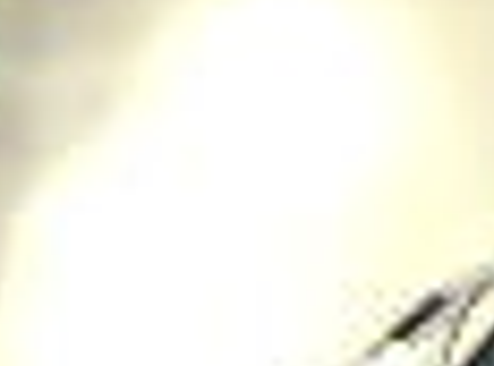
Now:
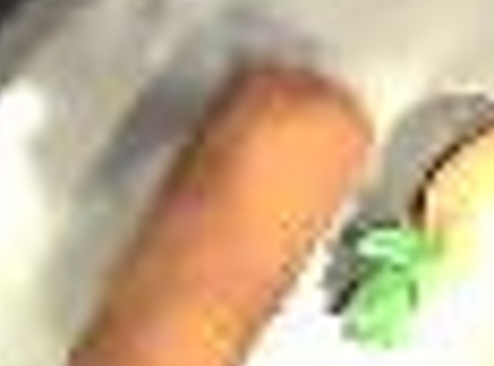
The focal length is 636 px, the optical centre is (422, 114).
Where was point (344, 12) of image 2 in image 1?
out of view
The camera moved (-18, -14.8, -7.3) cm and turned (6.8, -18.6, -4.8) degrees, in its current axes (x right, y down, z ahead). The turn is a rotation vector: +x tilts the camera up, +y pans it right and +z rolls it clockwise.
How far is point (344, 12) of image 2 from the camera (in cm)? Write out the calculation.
In image 1: out of view, so can't triangulate
Estimated depth ≈ 35.6 cm
